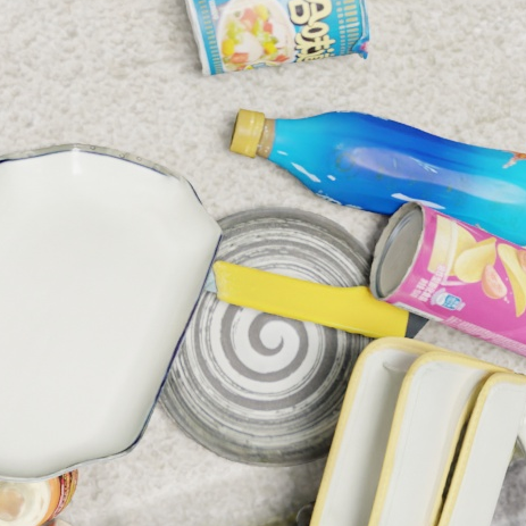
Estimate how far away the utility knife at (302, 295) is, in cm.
70.2
